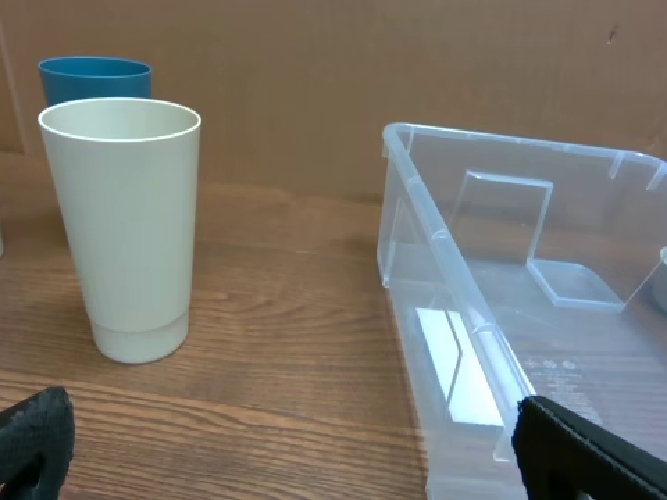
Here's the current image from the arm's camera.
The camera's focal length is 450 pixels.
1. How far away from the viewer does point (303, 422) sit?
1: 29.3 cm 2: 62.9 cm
1
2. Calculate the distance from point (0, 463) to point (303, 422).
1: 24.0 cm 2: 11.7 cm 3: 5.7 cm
1
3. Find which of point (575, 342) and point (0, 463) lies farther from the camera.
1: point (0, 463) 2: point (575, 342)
2
